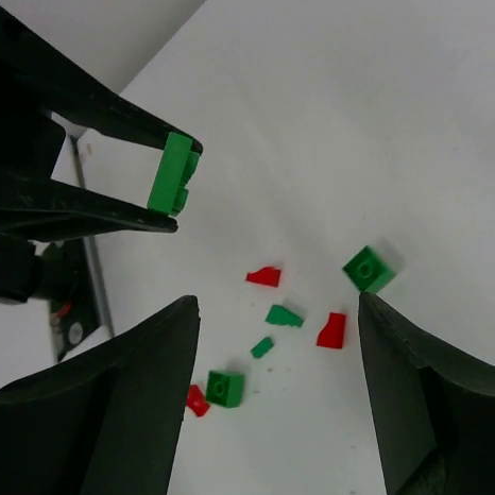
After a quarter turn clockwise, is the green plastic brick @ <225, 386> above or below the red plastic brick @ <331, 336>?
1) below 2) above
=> 2)
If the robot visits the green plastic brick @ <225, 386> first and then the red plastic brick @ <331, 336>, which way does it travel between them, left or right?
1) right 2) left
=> 1)
